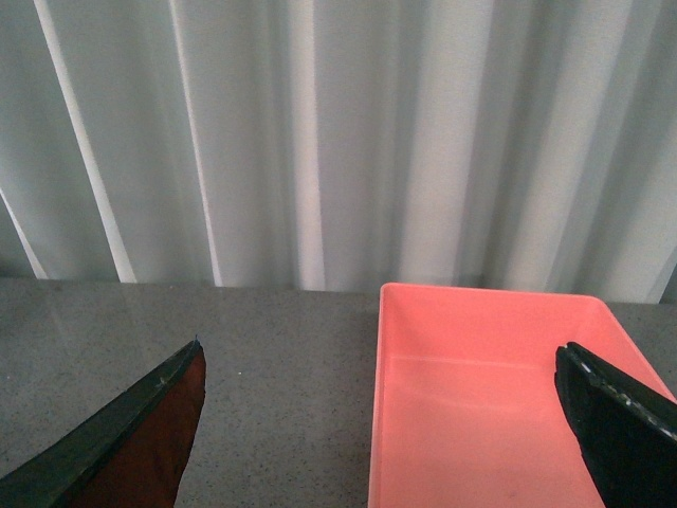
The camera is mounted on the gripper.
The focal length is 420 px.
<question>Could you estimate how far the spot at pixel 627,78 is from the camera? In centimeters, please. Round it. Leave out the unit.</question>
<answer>49</answer>
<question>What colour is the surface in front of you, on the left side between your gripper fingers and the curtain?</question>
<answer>The surface is dark grey.</answer>
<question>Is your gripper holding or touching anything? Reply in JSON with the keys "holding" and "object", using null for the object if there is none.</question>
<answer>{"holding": false, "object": null}</answer>
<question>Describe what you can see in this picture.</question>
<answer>An empty, coral-pink open container sits on the right of a dark grey speckled surface, with a pale grey curtain hanging behind it and two dark gripper fingers showing at the lower left and right edges.</answer>
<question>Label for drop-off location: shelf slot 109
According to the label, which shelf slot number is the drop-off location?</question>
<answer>The drop-off location is shelf slot 109.</answer>
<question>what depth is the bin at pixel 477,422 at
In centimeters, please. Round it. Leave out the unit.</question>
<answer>44</answer>
